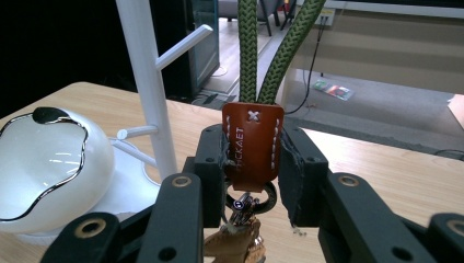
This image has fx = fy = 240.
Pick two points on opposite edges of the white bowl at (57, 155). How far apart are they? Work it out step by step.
Actual size ≈ 12.0 cm
Edge pixels: (57, 109), (57, 227)
Apparent size = 227 - 109 = 118 px
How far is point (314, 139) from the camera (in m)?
0.403
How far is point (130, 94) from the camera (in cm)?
51.5
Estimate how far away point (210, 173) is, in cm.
7.4
